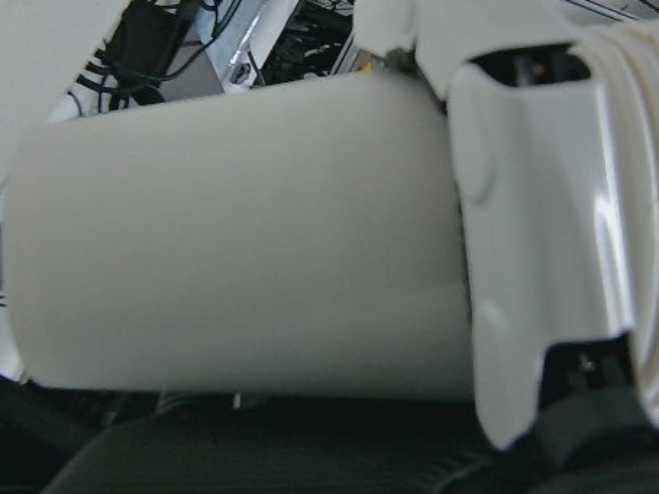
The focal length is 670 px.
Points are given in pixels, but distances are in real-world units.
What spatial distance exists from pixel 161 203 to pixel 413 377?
0.05m

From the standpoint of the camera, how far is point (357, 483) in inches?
3.77

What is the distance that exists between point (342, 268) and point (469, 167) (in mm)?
28

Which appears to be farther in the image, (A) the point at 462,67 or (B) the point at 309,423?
(B) the point at 309,423

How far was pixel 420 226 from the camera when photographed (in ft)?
0.34

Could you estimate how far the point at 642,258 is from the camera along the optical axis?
8.7cm

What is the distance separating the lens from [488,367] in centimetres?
8.7

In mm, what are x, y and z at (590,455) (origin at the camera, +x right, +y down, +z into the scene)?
(29, 23, 75)

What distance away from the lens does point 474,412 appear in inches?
4.60

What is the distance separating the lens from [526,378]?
0.08 m

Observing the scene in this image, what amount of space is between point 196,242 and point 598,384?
61 mm

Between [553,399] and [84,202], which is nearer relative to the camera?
[553,399]

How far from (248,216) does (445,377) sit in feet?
0.13

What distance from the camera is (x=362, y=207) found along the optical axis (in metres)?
0.10

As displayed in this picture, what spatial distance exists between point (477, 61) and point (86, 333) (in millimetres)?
75

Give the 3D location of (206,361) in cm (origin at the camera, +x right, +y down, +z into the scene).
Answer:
(-2.0, 1.9, 11.1)

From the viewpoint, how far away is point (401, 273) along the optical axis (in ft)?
0.34

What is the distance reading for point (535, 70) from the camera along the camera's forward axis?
0.08 meters

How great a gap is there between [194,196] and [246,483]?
0.04m

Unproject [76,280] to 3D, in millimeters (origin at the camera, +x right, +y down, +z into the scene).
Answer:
(-42, 5, 110)

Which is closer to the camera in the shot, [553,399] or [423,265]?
[553,399]
